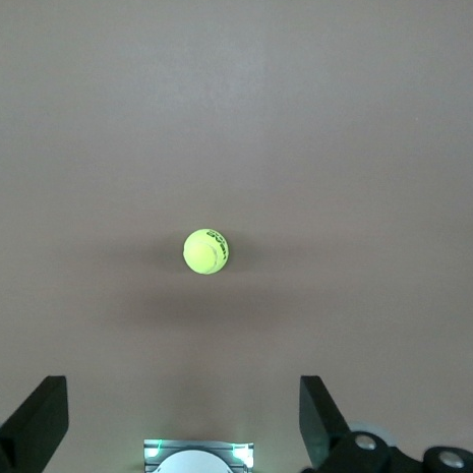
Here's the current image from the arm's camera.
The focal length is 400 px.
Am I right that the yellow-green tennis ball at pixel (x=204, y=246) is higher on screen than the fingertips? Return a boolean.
True
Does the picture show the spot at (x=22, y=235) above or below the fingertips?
Above
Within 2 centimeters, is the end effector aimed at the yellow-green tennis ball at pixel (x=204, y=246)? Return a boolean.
True
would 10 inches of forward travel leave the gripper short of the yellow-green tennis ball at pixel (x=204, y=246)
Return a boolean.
True
